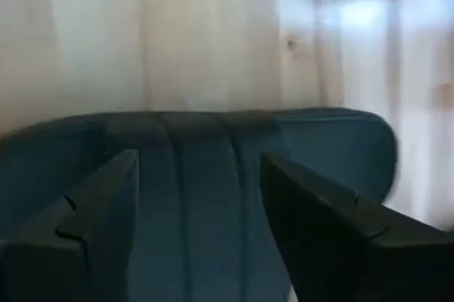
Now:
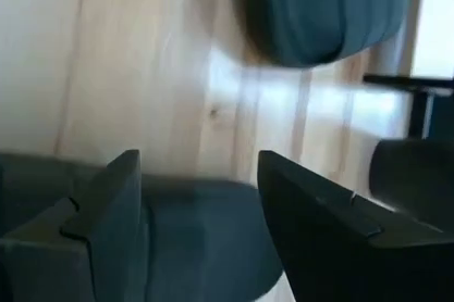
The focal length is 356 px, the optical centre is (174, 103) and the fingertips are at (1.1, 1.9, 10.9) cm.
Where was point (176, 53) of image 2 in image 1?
out of view
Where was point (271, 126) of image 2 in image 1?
[359, 45]
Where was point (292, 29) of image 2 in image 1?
out of view
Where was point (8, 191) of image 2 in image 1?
[108, 142]
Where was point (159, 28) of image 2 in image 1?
out of view
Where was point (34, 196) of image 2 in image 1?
[129, 143]
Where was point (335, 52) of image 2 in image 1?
out of view
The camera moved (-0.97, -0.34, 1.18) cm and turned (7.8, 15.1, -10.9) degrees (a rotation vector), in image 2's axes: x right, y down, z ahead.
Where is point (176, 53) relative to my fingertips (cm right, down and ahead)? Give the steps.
Same point in image 1: out of view, so can't triangulate
Depth ≈ 20.6 cm
Right of the camera = (x - centre x) * depth / focal length = (176 - 174) * 20.6 / 356 = 0.1 cm
Down from the camera = (y - centre y) * depth / focal length = (53 - 103) * 20.6 / 356 = -2.9 cm
From the fingertips = (right, down, depth) - fingertips = (0.1, -2.9, 20.6) - (1.1, 1.9, 10.9) = (-1.0, -4.8, 9.7) cm
Between the fingers? no
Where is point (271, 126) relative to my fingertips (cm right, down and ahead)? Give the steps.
Same point in image 1: (359, 45)
Lens distortion: small, but there's too little parallax to triangulate reliably
Depth ≈ 28.1 cm
Right of the camera = (x - centre x) * depth / focal length = (271 - 174) * 28.1 / 356 = 7.7 cm
Down from the camera = (y - centre y) * depth / focal length = (126 - 103) * 28.1 / 356 = 1.8 cm
From the fingertips = (right, down, depth) - fingertips = (7.7, 1.8, 28.1) - (1.1, 1.9, 10.9) = (6.6, -0.1, 17.2) cm
Between the fingers? no
